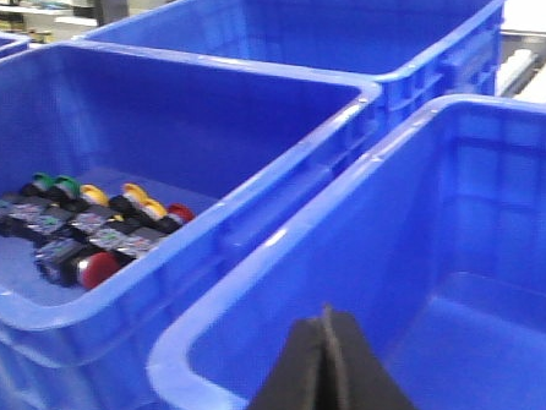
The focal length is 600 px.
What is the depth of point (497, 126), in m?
0.442
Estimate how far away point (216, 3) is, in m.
0.885
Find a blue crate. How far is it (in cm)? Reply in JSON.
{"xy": [287, 32], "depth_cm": 90.7}
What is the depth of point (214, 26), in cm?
89.1
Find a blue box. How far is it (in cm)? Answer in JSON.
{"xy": [480, 241], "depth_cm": 49.8}
